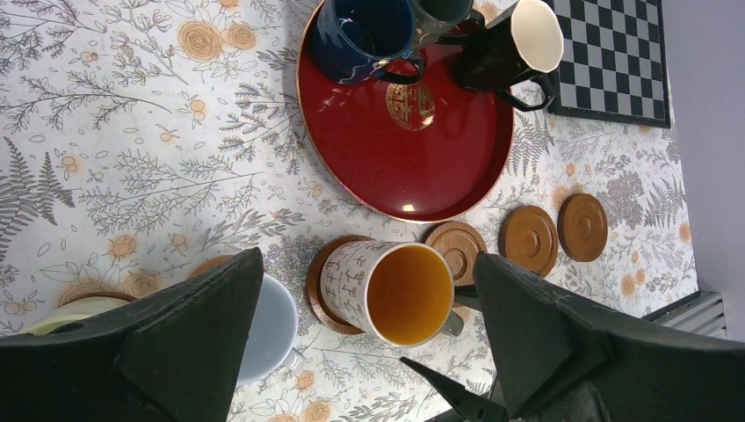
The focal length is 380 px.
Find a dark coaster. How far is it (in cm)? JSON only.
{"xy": [582, 221], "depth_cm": 59.9}
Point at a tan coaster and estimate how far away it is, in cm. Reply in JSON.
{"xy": [332, 321], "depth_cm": 40.6}
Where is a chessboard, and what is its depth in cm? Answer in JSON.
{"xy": [609, 78], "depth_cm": 62.5}
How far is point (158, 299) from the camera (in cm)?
9.3
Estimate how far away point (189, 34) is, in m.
0.366
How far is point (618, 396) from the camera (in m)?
0.064
